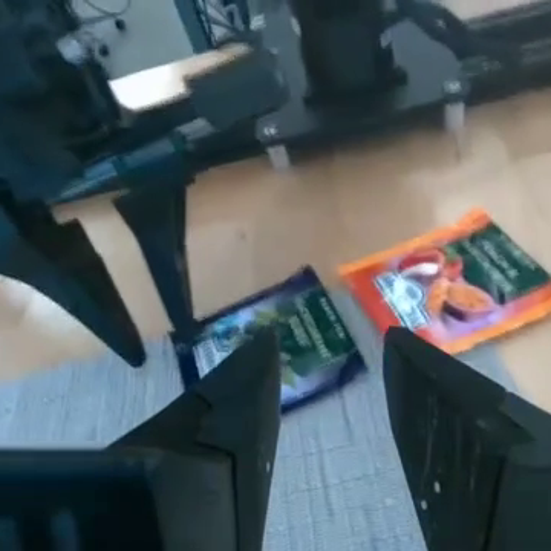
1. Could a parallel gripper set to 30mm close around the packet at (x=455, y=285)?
No.
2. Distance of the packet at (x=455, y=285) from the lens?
215mm.
